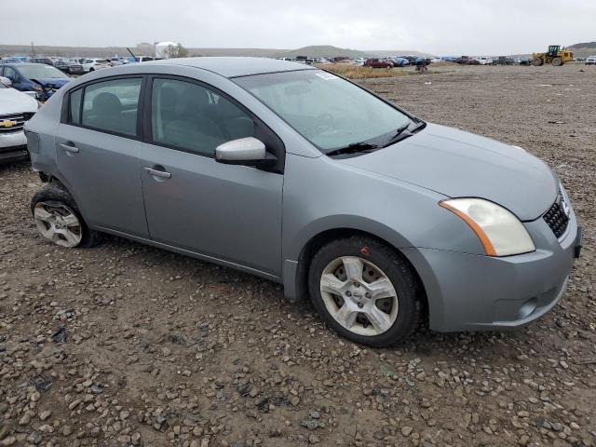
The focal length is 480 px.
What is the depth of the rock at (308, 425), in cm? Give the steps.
Endpoints: (300, 424), (319, 424)
True size ≈ 9.0 cm
Size in the image = 319 − 300 = 19 px
Depth = focal length × true size / size in the image = 480 × 9.0 / 19 = 227.4 cm
